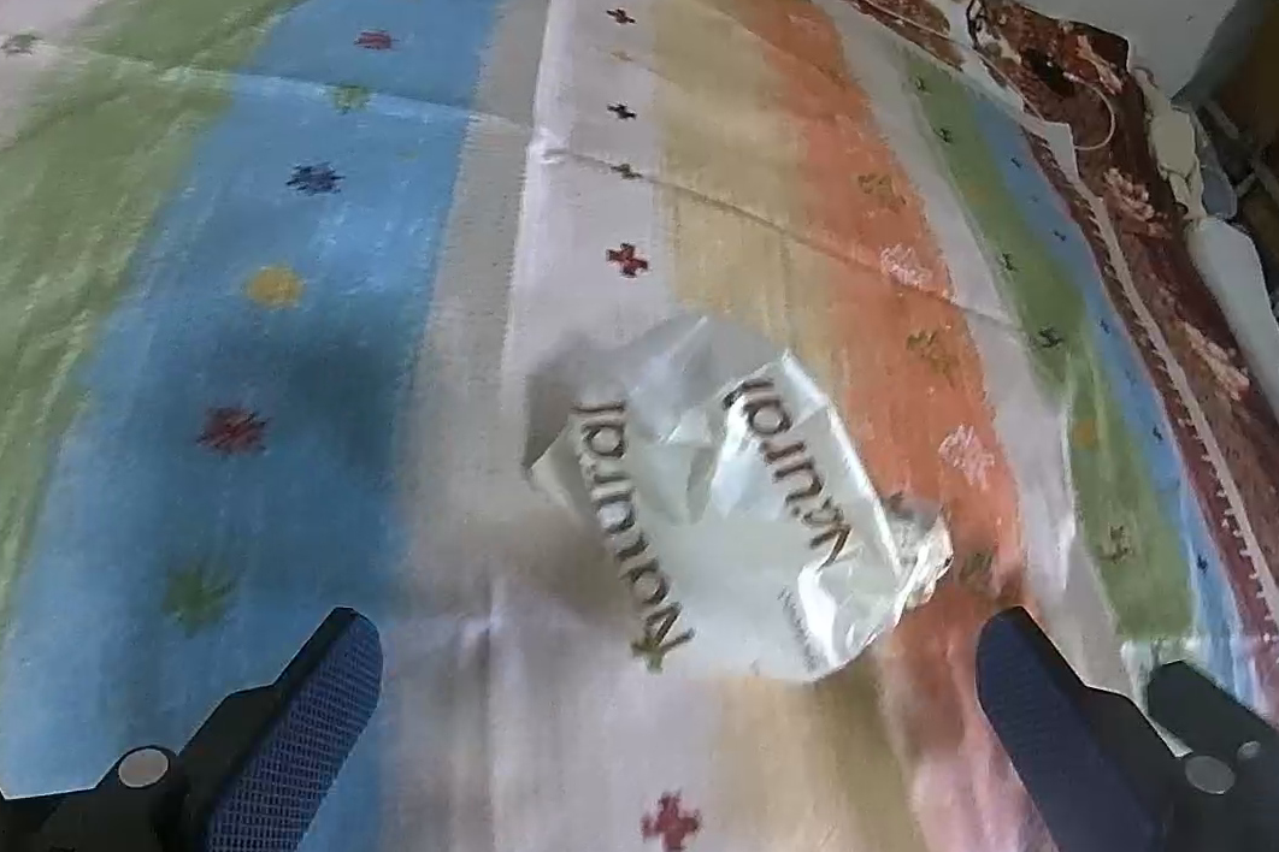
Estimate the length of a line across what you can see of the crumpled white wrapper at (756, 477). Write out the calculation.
True size ≈ 8.4 cm
Edges: (628, 590), (835, 410)
Size in pixels = √((835 - 628)² + (590 - 410)²) = 274 px
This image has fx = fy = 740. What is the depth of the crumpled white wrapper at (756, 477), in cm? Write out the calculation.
Depth = focal length · true size / size in pixels = 740 · 8.4 / 274 = 22.7 cm
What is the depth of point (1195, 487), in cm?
52.2
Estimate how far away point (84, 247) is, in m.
0.20
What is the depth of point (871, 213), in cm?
46.0
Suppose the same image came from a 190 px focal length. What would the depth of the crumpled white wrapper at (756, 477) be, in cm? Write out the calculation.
Depth = focal length · true size / size in pixels = 190 · 8.4 / 274 = 5.8 cm
